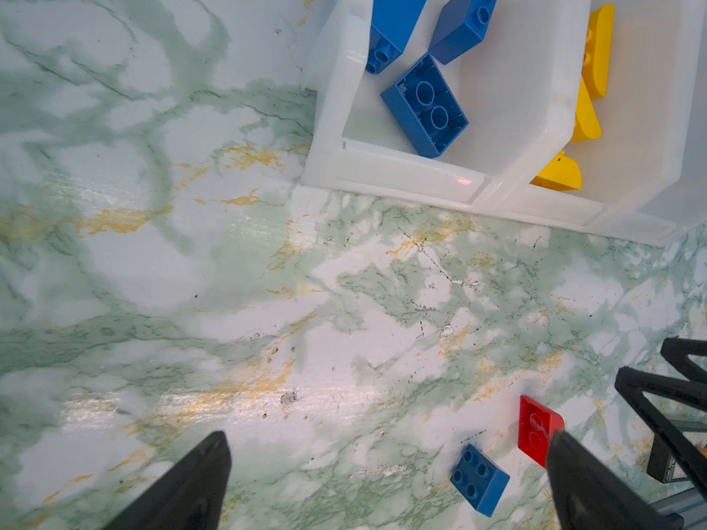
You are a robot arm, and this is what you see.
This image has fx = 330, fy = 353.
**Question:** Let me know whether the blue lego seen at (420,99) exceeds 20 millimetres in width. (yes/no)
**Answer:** Yes

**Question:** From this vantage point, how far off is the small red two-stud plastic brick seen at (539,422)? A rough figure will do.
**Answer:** Approx. 29 centimetres

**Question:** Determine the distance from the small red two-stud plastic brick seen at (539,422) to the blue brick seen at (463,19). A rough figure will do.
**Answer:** Approx. 29 centimetres

